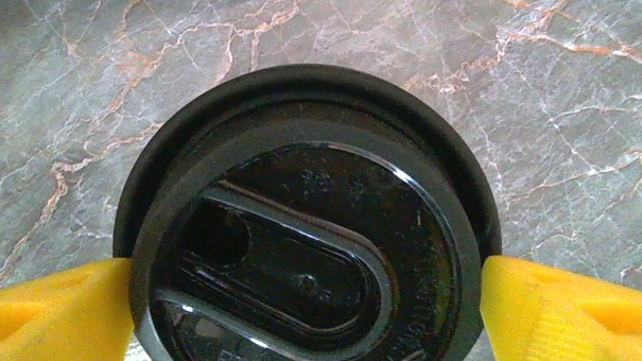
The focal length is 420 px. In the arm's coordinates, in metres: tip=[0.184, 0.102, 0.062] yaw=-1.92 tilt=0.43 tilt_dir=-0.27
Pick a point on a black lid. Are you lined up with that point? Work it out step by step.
Black lid: at (308, 219)
Where the gripper would land: (308, 276)
Offset right in the image ≈ 0.001 m
Offset up in the image ≈ 0.015 m
Image right, in the arm's axes = (cos(yaw), sin(yaw)) = (cos(-1.92), sin(-1.92)) = (-0.342, -0.940)
Image up, in the arm's axes = (-sin(yaw), cos(yaw)) = (0.940, -0.342)
Move = offset right × image right + offset up × image up = 0.001 × (-0.342, -0.940) + 0.015 × (0.940, -0.342) = (0.014, -0.006) m
New position = tip + move = (0.184, 0.102) + (0.014, -0.006) = (0.198, 0.096) m
Length of the move = √(0.014² + (-0.006)²) = 0.015 m
Lined up (within 0.02 m)? 0.015 < 0.02, so yes
